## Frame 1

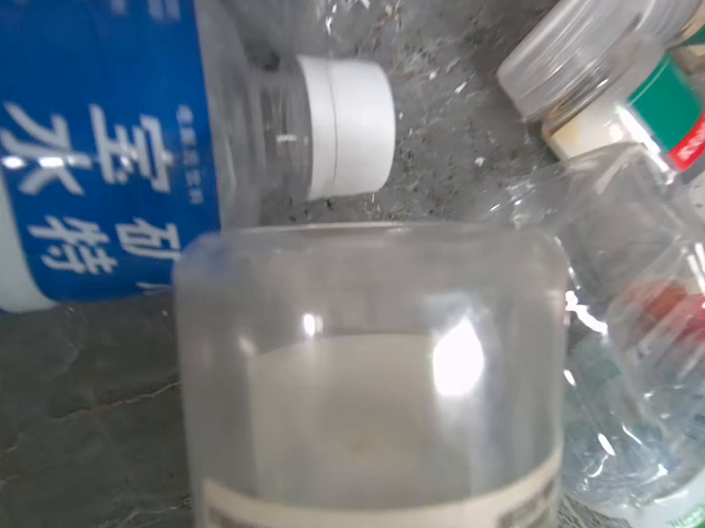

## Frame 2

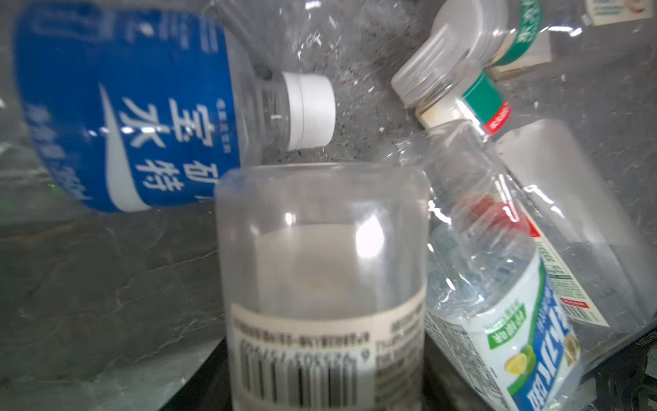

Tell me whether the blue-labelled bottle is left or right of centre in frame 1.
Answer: Left.
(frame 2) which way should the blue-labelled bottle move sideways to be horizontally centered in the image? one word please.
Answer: Right.
